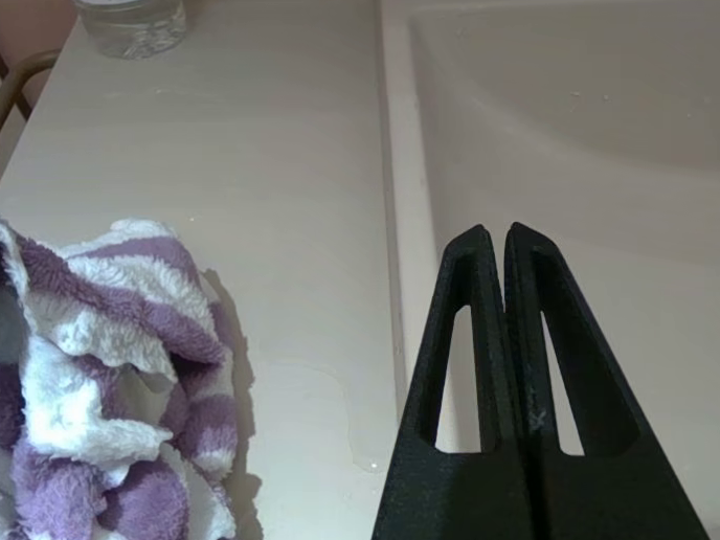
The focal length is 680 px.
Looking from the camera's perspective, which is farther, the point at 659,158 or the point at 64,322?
the point at 659,158

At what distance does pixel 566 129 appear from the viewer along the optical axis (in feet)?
1.49

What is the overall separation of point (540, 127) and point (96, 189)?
0.932 feet

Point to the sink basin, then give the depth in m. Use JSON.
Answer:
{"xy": [709, 364], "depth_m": 0.345}

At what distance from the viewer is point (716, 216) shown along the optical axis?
415 millimetres

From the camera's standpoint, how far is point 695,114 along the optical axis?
434 mm

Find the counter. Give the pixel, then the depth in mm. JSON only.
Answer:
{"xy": [249, 167], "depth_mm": 428}

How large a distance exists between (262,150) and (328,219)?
7.7 centimetres

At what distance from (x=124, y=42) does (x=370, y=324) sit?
30.0 centimetres

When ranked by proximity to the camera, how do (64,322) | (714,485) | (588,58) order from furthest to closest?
(588,58) → (714,485) → (64,322)

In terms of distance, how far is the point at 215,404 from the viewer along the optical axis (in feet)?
0.91

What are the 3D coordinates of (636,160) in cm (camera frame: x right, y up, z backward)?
(19.1, 7.5, -45.0)

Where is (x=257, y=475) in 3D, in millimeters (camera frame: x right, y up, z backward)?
(-42, -87, -292)

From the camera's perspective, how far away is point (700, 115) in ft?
1.42

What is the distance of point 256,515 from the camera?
0.919 ft

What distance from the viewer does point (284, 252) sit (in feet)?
1.24

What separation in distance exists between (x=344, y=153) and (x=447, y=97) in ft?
0.25

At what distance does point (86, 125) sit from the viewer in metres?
0.46
